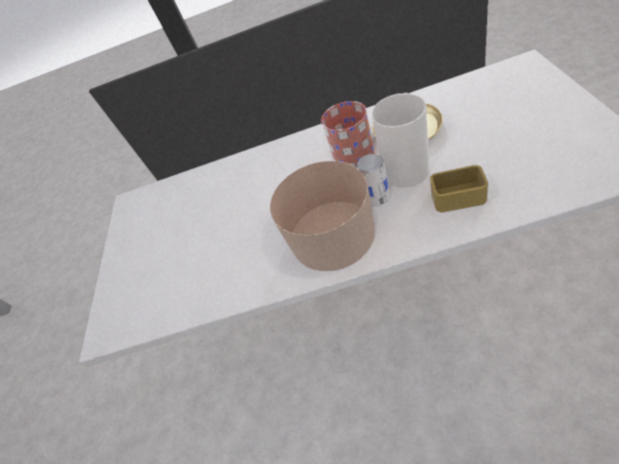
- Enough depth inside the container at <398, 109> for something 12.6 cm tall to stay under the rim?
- Yes
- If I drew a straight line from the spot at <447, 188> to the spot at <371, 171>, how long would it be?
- Approx. 20.5 cm
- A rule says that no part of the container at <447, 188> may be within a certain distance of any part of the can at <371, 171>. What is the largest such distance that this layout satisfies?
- Approx. 10.1 cm
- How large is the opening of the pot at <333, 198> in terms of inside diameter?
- Approx. 22.3 cm
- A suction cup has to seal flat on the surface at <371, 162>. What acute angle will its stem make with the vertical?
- Approx. 0°
